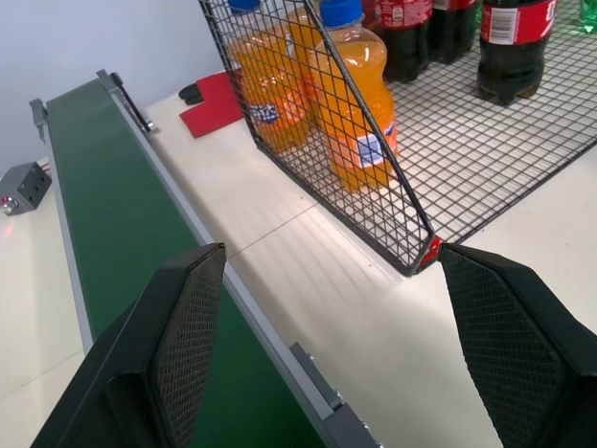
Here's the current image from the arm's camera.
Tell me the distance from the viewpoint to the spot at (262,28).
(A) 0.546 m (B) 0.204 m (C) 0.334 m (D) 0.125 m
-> C
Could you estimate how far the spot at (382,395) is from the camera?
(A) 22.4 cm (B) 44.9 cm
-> A
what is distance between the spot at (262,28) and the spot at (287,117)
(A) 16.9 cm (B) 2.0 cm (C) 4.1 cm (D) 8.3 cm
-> D
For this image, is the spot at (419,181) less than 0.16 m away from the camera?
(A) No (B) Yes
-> A
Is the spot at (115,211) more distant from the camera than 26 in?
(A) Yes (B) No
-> B
